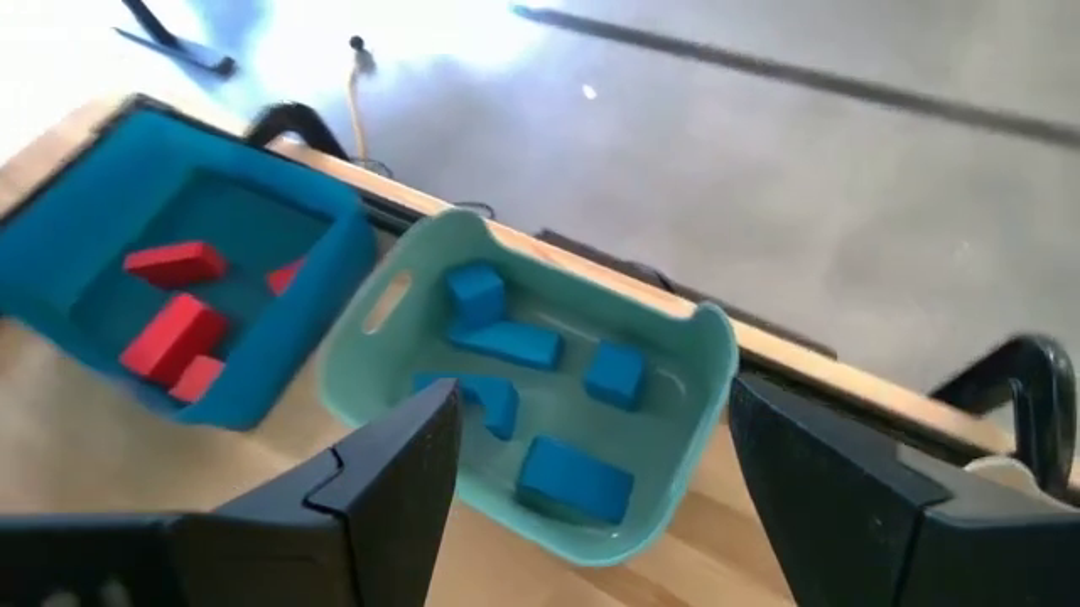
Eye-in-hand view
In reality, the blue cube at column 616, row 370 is 0.033 m wide.
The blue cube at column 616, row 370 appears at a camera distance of 0.327 m.
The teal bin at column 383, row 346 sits 0.347 m from the camera.
